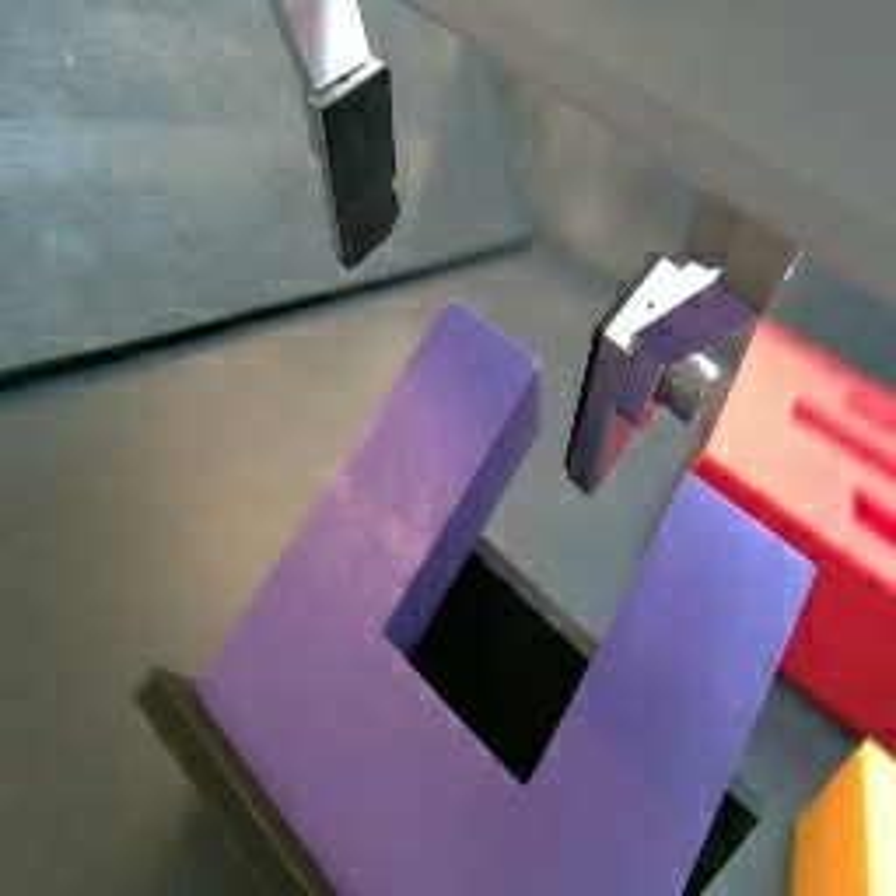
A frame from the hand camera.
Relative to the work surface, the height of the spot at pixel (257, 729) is 3.5 centimeters.
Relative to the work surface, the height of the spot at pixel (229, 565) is 0.0 centimeters.
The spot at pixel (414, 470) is 7.1 centimeters above the work surface.
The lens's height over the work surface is 14.7 centimeters.
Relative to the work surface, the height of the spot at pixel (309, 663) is 4.5 centimeters.
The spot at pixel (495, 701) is 1.9 centimeters above the work surface.
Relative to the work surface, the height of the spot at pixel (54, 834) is 0.0 centimeters.
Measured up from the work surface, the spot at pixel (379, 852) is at 3.8 centimeters.
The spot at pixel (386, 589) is 5.8 centimeters above the work surface.
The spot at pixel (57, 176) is 4.9 centimeters above the work surface.
